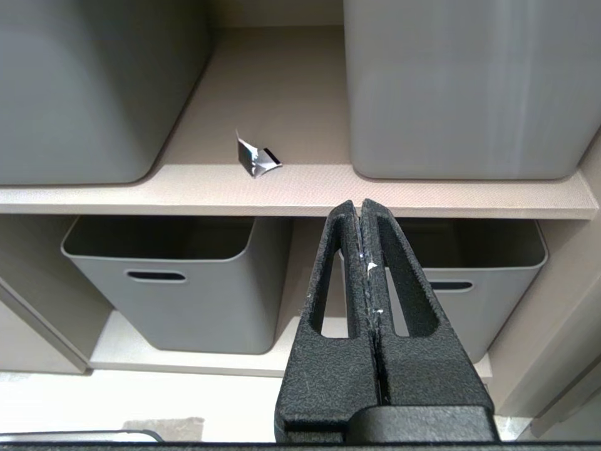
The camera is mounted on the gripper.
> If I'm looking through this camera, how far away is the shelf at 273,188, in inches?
Roughly 17.1 inches from the viewpoint.
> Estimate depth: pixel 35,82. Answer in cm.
The depth is 35.5 centimetres.
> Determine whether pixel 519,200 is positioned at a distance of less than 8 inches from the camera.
no
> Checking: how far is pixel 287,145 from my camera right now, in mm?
I'd say 483 millimetres.
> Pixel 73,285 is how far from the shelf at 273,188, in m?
Straight line: 0.472 metres.
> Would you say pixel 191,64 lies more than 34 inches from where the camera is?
no
